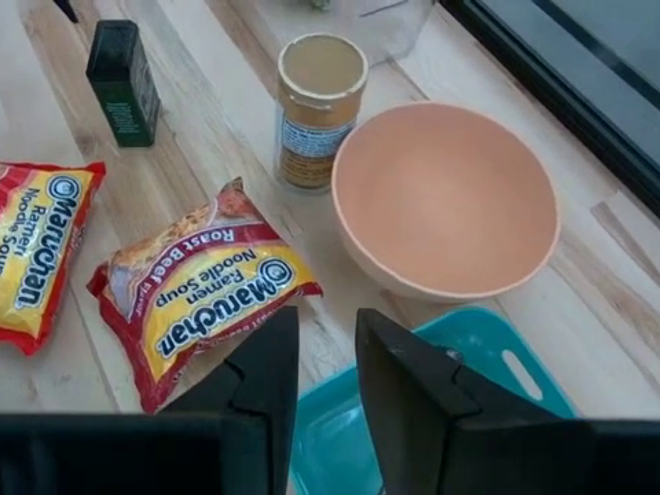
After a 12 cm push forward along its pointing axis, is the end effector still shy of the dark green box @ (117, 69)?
Yes.
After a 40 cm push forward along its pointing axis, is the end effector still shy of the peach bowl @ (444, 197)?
No.
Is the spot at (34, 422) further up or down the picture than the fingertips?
Down.
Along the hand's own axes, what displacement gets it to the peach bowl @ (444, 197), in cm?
Right: 11.3 cm, down: 3.0 cm and forward: 24.8 cm.
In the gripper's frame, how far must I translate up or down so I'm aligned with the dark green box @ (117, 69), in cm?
Up: 6.4 cm.
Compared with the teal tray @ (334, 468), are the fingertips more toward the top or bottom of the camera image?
Top.
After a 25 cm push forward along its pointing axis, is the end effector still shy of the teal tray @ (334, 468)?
No.
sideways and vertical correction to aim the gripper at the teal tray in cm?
Right: 1.8 cm and down: 16.9 cm.
